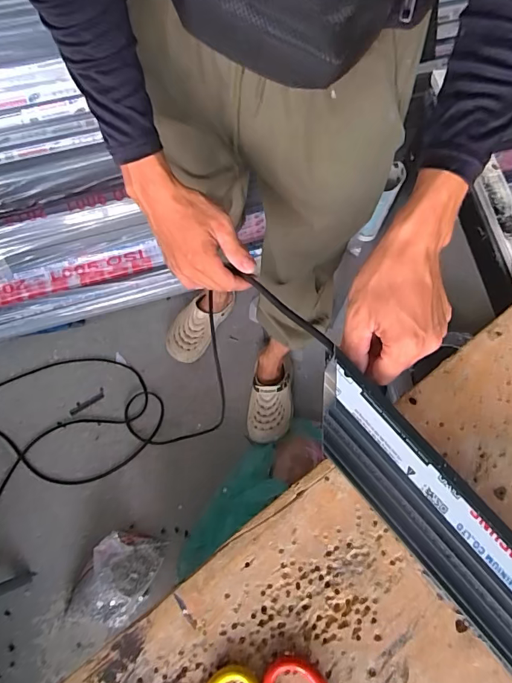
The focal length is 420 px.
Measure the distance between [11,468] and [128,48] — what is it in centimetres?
106.2

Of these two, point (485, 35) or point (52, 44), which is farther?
point (52, 44)

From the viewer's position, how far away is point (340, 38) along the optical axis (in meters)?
0.38

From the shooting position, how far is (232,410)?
46.79 inches

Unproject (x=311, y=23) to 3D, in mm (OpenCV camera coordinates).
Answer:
(48, -273, 364)

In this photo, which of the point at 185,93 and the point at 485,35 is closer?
the point at 485,35

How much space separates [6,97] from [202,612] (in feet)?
3.70

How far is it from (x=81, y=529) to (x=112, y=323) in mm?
556

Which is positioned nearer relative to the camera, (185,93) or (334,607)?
(334,607)

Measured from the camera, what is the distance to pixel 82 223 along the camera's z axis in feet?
3.36

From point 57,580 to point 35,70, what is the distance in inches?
46.76

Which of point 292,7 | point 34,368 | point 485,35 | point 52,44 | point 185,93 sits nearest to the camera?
point 485,35

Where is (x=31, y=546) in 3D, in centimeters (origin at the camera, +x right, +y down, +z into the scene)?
(-55.3, 50.5, 103.6)

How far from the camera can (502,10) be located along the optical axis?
303mm

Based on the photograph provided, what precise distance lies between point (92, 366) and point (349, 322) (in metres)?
1.02

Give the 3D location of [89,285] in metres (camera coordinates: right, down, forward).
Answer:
(-0.429, -0.144, 1.087)

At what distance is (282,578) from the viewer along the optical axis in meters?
0.34

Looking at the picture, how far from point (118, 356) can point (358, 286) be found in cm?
99.5

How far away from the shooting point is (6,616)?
98.3cm

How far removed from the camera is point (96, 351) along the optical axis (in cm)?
122.7

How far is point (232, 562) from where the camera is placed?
34.2cm

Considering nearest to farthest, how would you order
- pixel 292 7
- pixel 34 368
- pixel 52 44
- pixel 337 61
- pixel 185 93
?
pixel 292 7 < pixel 337 61 < pixel 185 93 < pixel 52 44 < pixel 34 368

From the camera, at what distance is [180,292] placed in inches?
50.80
